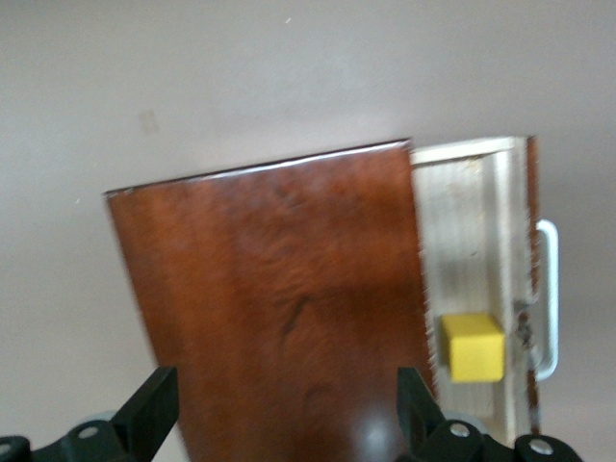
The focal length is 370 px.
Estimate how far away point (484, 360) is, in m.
0.352
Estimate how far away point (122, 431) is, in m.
0.113
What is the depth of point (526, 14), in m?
0.422
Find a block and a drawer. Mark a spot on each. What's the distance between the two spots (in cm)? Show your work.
Block: at (473, 346), depth ≈ 35.0 cm
Drawer: at (471, 220), depth ≈ 37.3 cm
Difference across the image ≈ 12.0 cm
Depth difference = 37.3 - 35.0 = 2.3 cm
Straight-line distance = √(difference across the image² + depth difference²) = √(12.0² + 2.3²) = 12.2 cm
